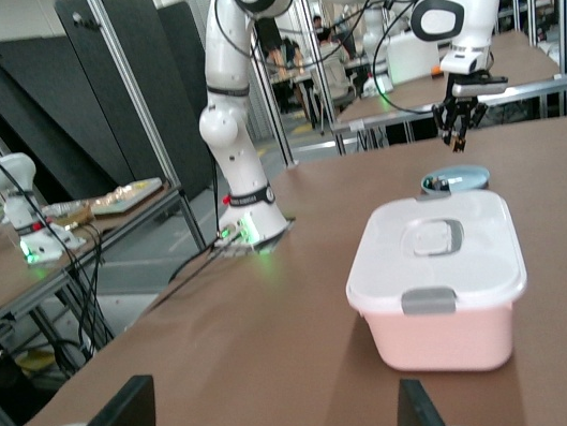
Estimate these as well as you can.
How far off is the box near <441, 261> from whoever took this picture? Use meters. Around 0.599 m.
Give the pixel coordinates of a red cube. Not in the image.
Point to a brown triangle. Brown triangle not found.
